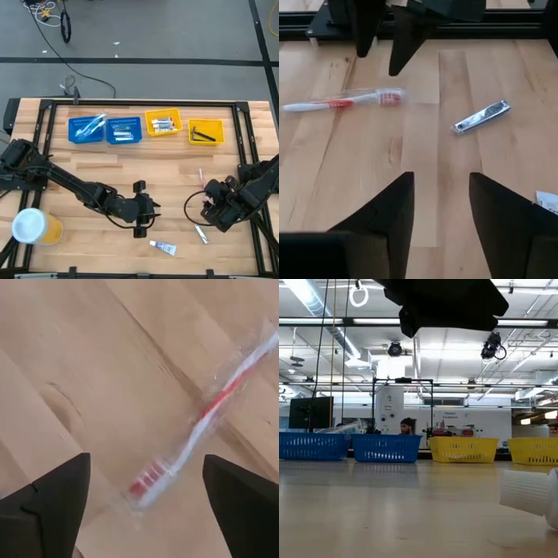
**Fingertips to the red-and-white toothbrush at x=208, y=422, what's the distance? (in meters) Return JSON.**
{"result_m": 0.092}

